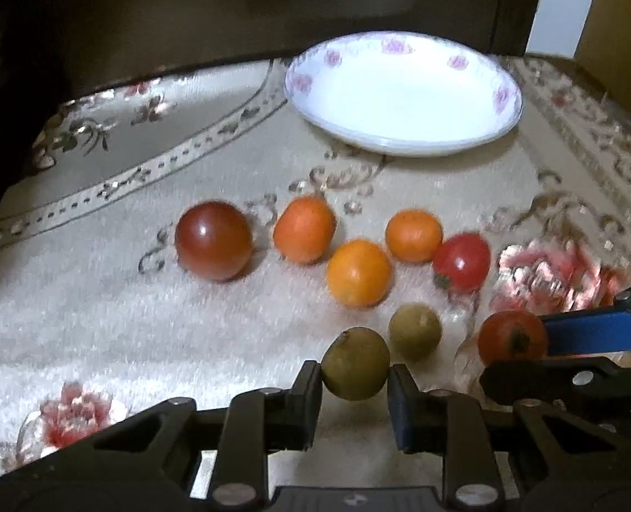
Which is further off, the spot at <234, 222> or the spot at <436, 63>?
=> spot at <436, 63>
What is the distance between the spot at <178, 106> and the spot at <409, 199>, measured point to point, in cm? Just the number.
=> 21.5
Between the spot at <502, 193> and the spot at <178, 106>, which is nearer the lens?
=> spot at <502, 193>
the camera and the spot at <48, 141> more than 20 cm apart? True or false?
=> true
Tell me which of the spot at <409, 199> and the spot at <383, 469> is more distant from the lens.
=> spot at <409, 199>
